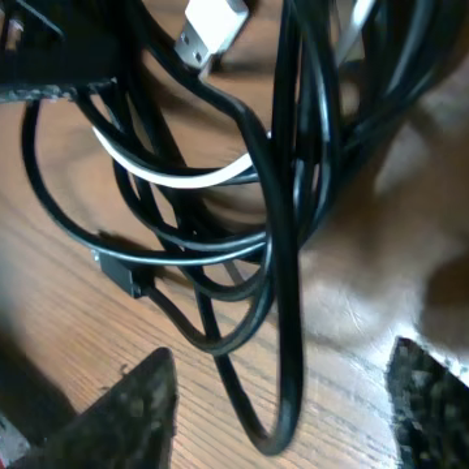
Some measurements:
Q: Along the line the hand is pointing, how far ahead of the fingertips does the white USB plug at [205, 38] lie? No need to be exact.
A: 5 centimetres.
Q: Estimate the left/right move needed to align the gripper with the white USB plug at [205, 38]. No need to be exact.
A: Left 2 centimetres.
